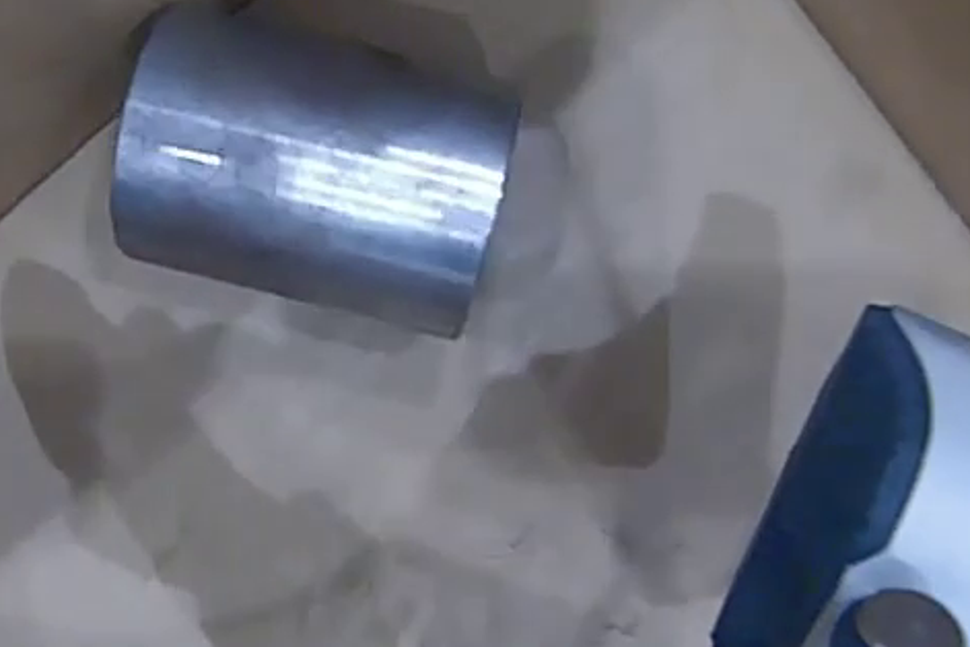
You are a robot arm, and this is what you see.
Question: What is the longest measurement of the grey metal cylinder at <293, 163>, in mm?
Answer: 51 mm

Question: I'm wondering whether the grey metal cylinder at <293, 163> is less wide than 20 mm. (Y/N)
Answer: N

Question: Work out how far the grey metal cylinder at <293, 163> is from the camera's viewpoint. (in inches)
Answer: 5.2 in

